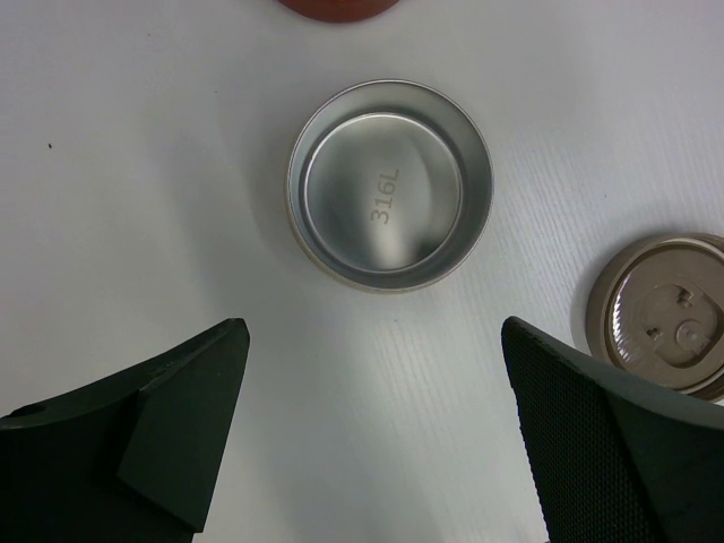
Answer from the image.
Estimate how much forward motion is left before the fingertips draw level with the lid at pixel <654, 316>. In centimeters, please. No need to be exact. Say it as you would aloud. nine centimetres
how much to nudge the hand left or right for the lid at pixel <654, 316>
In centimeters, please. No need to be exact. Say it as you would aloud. right: nineteen centimetres
